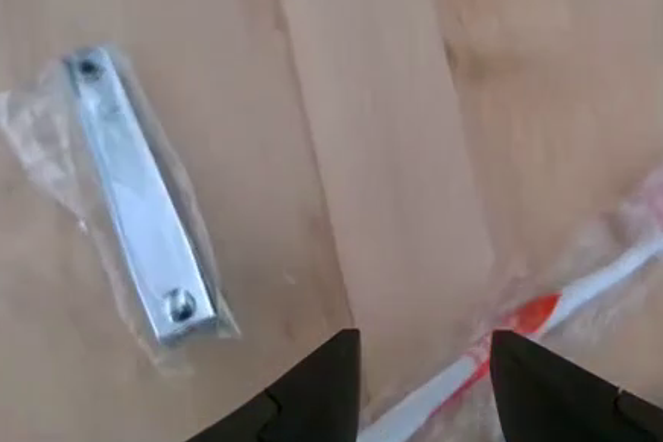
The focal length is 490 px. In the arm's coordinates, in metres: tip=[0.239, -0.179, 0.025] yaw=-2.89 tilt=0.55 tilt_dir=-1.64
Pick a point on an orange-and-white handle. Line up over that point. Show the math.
Orange-and-white handle: at (561, 303)
Going straight down, the gripper lands at: (398, 356)
Offset right in the image ≈ 0.051 m
Offset up in the image ≈ 0.016 m
Image right, in the arm's axes = (cos(yaw), sin(yaw)) = (cos(-2.89), sin(-2.89)) = (-0.969, -0.249)
Image up, in the arm's axes = (-sin(yaw), cos(yaw)) = (0.249, -0.969)
Move = offset right × image right + offset up × image up = 0.051 × (-0.969, -0.249) + 0.016 × (0.249, -0.969) = (-0.045, -0.028) m
Goal = tip + move = (0.239, -0.179) + (-0.045, -0.028) = (0.194, -0.207) m
Distance to move = √((-0.045)² + (-0.028)²) = 0.053 m
Lined up before the move (within 0.02 m)? 0.053 ≥ 0.02, so no
